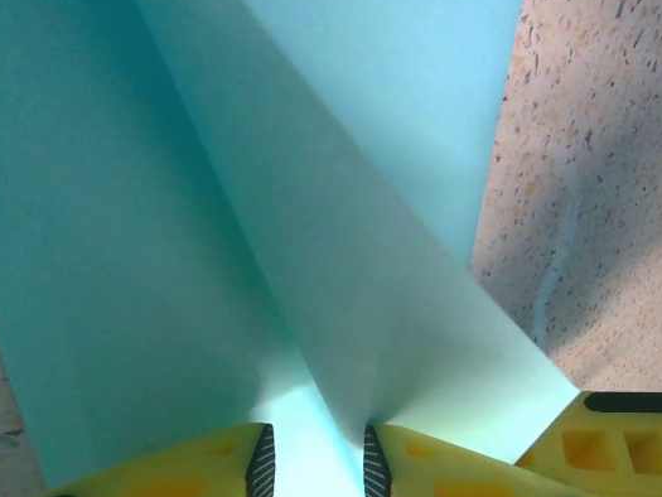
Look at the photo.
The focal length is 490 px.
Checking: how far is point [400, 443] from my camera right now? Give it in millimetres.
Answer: ~78 millimetres
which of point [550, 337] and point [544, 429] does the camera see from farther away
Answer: Point [550, 337]
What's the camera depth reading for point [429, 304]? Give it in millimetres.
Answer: ~116 millimetres
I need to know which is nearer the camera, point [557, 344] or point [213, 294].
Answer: Point [213, 294]
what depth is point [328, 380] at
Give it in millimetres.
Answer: ~102 millimetres
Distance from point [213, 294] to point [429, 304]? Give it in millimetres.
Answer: ~57 millimetres
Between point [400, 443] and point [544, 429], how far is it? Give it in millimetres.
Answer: ~58 millimetres
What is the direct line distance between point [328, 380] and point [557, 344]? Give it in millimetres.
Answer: ~118 millimetres
